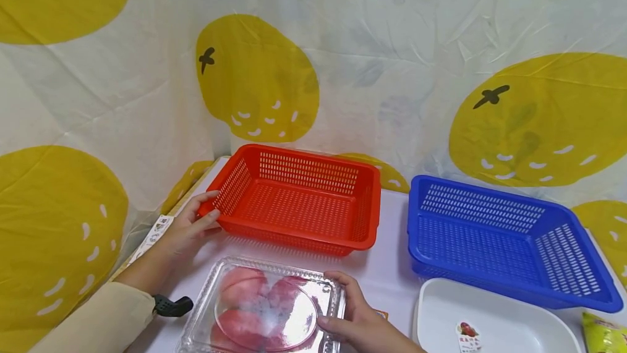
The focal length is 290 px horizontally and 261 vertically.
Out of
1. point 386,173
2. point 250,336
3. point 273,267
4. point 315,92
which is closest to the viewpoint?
point 250,336

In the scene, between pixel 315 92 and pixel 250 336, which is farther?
pixel 315 92

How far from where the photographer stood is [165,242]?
0.49 meters

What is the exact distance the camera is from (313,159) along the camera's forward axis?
730 mm

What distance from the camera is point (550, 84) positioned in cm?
52.4

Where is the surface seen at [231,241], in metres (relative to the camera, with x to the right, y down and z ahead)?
(-0.180, 0.159, 0.633)

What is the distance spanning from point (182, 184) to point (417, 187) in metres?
0.55

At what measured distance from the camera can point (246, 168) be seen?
72.7 centimetres

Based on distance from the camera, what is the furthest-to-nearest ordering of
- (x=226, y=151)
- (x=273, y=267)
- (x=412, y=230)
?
(x=226, y=151), (x=412, y=230), (x=273, y=267)

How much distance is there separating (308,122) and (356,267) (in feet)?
1.25

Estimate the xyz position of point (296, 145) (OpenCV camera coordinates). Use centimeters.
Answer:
(-4.4, -9.1, 75.2)

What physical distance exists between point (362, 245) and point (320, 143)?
326mm

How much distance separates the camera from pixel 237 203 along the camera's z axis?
0.69 meters

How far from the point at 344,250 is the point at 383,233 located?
12.5 cm

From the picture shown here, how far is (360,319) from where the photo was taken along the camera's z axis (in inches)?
15.85

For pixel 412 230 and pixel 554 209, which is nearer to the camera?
pixel 412 230

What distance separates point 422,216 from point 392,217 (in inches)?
2.85

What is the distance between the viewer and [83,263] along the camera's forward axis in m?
0.48

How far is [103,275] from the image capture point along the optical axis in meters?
0.53

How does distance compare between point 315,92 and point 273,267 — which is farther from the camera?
point 315,92

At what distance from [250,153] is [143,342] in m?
0.47

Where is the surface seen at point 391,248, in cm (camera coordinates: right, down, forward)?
(17.3, 17.7, 64.1)

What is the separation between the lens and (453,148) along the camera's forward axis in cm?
65.0
